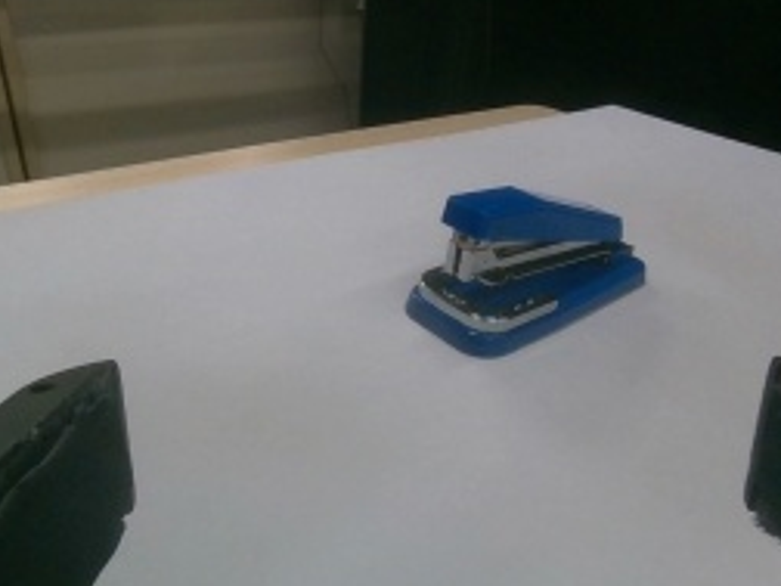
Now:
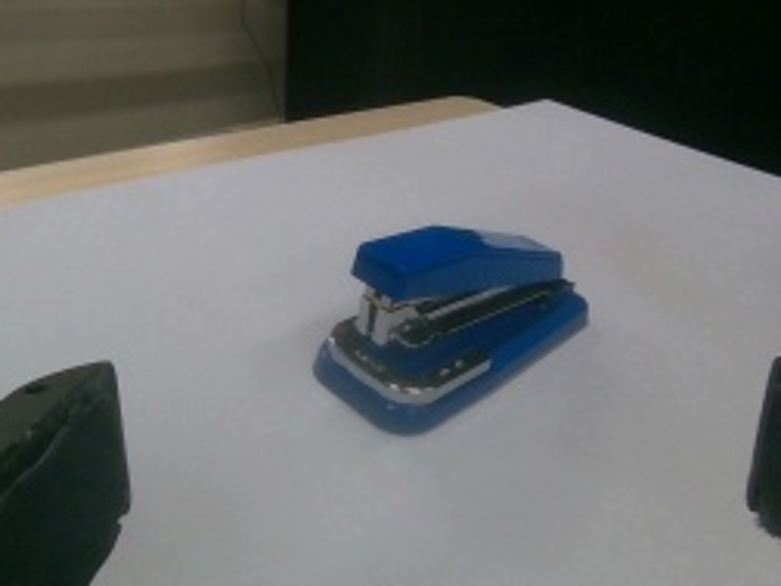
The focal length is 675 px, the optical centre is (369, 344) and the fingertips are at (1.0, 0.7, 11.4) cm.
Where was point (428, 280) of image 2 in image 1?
[506, 225]
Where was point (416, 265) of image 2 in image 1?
[496, 211]
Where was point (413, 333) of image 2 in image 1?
[492, 275]
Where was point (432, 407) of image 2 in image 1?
[508, 336]
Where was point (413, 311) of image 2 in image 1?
[493, 255]
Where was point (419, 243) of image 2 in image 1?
[498, 197]
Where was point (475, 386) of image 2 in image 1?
[546, 321]
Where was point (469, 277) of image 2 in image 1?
[541, 227]
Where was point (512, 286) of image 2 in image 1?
[578, 244]
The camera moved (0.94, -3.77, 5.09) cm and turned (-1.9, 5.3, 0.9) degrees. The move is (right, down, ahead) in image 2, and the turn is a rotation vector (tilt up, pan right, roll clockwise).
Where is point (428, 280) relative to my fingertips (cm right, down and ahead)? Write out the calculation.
Same point in image 1: (506, 225)
Lens distortion: small
With the camera's turn undone = (506, 225) rotated by (1.9, -5.3, -0.9) degrees = (441, 202)
Parallax in y = 202 − 280 = -78 px
Pixels from centre = 202 − 344 = -142 px
Depth = (focal length × move down − pixels from centre × move ahead) ÷ parallax = (675 × (-3.77) − (-142) × 5.09) ÷ (-78) = (-2544.75 − (-722.78)) ÷ (-78) = -1821.97 ÷ (-78) = 23.4 cm
Right of the camera = (x − centre x) × depth ÷ focal length = (428 − 369) × 23.4 ÷ 675 = 2.0 cm
Down from the camera = (y − centre y) × depth ÷ focal length = (280 − 344) × 23.4 ÷ 675 = -2.2 cm
Offset = (right, down, depth) − fingertips = (2.0, -2.2, 23.4) − (1.0, 0.7, 11.4) = (1.0, -2.9, 12.0) cm
Between the fingers? no
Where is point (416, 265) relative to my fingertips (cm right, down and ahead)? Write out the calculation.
Same point in image 1: (496, 211)
Lens distortion: small
With the camera's turn undone = (496, 211) rotated by (1.9, -5.3, -0.9) degrees = (431, 188)
Parallax in y = 188 − 265 = -77 px
Pixels from centre = 188 − 344 = -156 px
Depth = (focal length × move down − pixels from centre × move ahead) ÷ parallax = (675 × (-3.77) − (-156) × 5.09) ÷ (-77) = (-2544.75 − (-794.04)) ÷ (-77) = -1750.71 ÷ (-77) = 22.7 cm
Right of the camera = (x − centre x) × depth ÷ focal length = (416 − 369) × 22.7 ÷ 675 = 1.6 cm
Down from the camera = (y − centre y) × depth ÷ focal length = (265 − 344) × 22.7 ÷ 675 = -2.7 cm
Offset = (right, down, depth) − fingertips = (1.6, -2.7, 22.7) − (1.0, 0.7, 11.4) = (0.6, -3.4, 11.3) cm
Between the fingers? no
